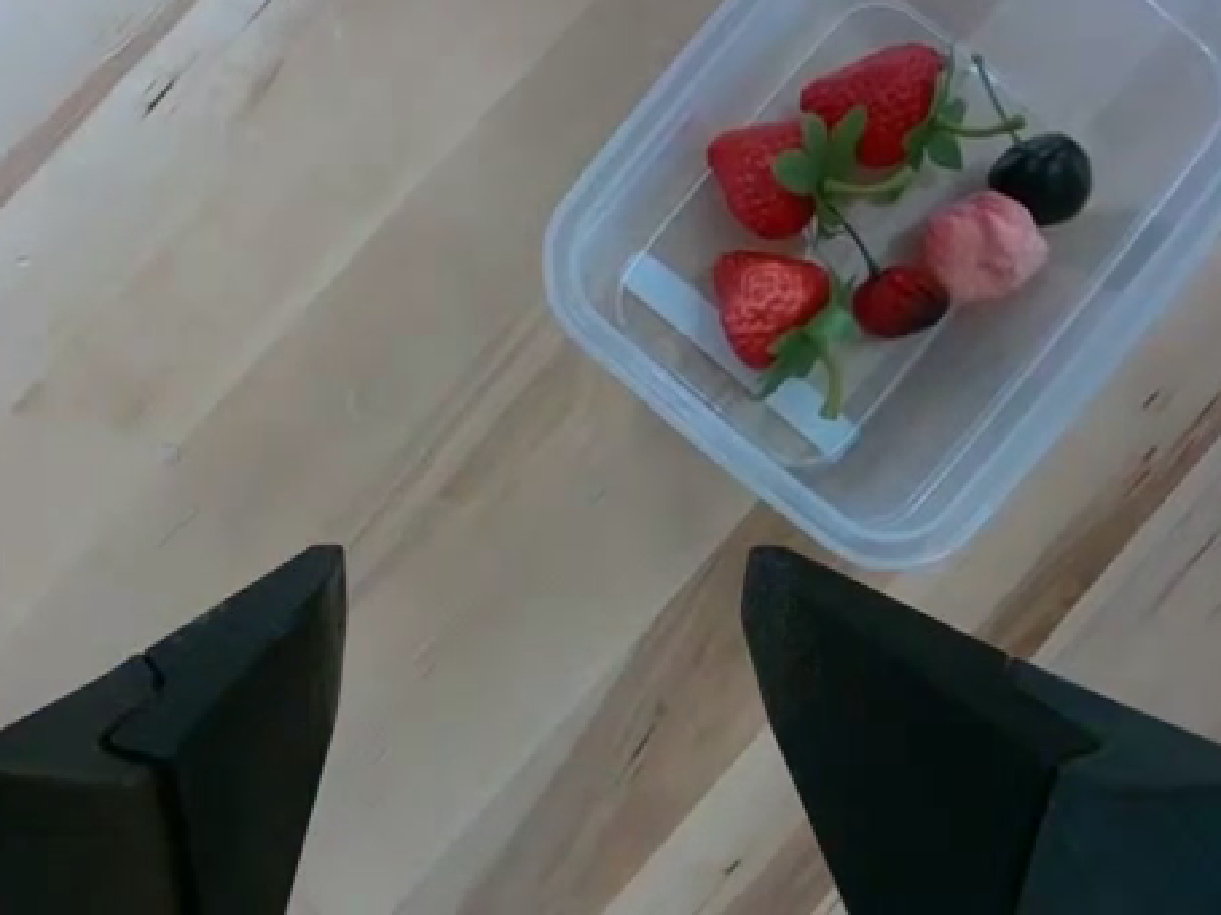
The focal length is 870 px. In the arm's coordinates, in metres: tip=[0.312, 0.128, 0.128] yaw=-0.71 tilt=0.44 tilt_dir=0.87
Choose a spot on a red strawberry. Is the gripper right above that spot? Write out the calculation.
Red strawberry: at (766, 205)
Going straight down, the gripper lands at: (525, 553)
Error right in the picture ~ 0.067 m
Error up in the picture ~ 0.094 m
Picture right, in the arm's axes = (cos(yaw), sin(yaw)) = (cos(-0.71), sin(-0.71)) = (0.758, -0.652)
Picture up, in the arm's axes = (-sin(yaw), cos(yaw)) = (0.652, 0.758)
Move = error right * picture right + error up * picture up = 0.067 * (0.758, -0.652) + 0.094 * (0.652, 0.758) = (0.112, 0.028) m
New position = tip + move = (0.312, 0.128) + (0.112, 0.028) = (0.424, 0.156) m
Distance to move = sqrt(0.112**2 + 0.028**2) = 0.115 m
Lined up (within 0.02 m)? 0.115 >= 0.02, so no
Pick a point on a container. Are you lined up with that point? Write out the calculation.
Container: at (1149, 44)
Going straight down, the gripper lands at: (525, 553)
Error right in the picture ~ 0.177 m
Error up in the picture ~ 0.142 m
Picture right, in the arm's axes = (cos(yaw), sin(yaw)) = (cos(-0.71), sin(-0.71)) = (0.758, -0.652)
Picture up, in the arm's axes = (-sin(yaw), cos(yaw)) = (0.652, 0.758)
Move = error right * picture right + error up * picture up = 0.177 * (0.758, -0.652) + 0.142 * (0.652, 0.758) = (0.227, -0.008) m
New position = tip + move = (0.312, 0.128) + (0.227, -0.008) = (0.539, 0.120) m
Distance to move = sqrt(0.227**2 + (-0.008)**2) = 0.227 m
Lined up (within 0.02 m)? 0.227 >= 0.02, so no
